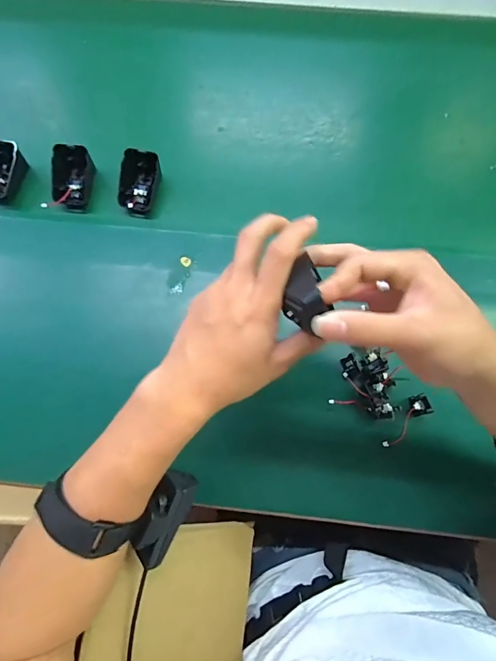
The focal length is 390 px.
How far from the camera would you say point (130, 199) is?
47.7cm

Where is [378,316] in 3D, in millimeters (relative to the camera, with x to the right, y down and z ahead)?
(78, -8, 230)

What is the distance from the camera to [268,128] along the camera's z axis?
526mm

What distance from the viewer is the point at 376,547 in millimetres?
470

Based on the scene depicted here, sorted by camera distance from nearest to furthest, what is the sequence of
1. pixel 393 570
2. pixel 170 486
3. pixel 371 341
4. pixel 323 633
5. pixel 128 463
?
1. pixel 371 341
2. pixel 128 463
3. pixel 170 486
4. pixel 323 633
5. pixel 393 570

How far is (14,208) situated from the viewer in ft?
1.657

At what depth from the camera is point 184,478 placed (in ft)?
1.035

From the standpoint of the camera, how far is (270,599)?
449mm

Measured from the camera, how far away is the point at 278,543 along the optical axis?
0.488 m

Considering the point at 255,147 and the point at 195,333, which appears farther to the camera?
the point at 255,147

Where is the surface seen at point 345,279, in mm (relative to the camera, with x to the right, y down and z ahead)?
(64, -34, 255)

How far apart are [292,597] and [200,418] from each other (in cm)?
30.4

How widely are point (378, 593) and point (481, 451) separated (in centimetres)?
17.6

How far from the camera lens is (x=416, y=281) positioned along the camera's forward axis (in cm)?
24.4

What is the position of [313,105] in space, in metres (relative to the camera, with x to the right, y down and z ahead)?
(0.091, -0.311, 0.528)

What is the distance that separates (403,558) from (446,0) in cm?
81.5

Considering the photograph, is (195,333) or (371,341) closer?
(371,341)

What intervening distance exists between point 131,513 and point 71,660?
11.6 centimetres

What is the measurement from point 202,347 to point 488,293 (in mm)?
354

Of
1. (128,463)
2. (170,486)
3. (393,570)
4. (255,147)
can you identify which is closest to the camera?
(128,463)

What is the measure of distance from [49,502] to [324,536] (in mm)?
334

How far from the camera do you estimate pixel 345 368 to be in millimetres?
415
